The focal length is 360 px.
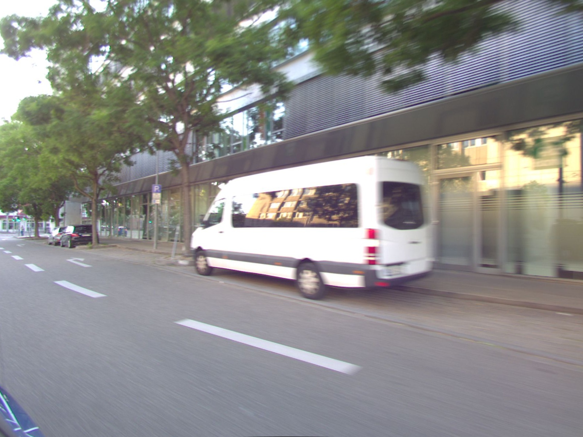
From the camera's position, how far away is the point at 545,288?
741cm

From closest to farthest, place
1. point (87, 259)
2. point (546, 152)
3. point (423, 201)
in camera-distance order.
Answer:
point (423, 201)
point (546, 152)
point (87, 259)

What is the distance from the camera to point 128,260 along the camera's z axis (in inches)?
580

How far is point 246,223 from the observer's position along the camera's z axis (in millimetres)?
8953

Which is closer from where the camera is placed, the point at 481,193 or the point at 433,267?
the point at 433,267

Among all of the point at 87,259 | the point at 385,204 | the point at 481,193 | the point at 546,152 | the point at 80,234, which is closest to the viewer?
the point at 385,204

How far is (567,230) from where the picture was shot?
799 cm

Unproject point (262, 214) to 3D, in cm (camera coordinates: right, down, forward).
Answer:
(-66, -8, 830)

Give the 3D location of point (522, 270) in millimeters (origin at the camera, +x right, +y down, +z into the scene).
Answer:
(5906, 1287, 9314)

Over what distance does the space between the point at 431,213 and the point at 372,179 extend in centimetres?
178

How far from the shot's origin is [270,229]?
7.74 m

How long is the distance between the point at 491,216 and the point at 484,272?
1366 mm

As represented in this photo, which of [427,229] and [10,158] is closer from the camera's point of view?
[427,229]

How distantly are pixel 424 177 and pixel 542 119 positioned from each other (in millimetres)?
3798

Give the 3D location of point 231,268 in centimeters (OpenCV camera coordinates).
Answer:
(-147, 120, 894)

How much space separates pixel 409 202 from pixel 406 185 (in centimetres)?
30

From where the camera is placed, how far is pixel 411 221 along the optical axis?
6330 millimetres

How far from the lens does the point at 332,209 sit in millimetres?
8548

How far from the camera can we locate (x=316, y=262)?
7115 millimetres

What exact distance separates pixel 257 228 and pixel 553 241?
6644 millimetres

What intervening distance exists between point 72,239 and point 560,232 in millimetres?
25656

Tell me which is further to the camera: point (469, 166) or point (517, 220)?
point (469, 166)

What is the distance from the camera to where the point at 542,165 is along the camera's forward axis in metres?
8.29
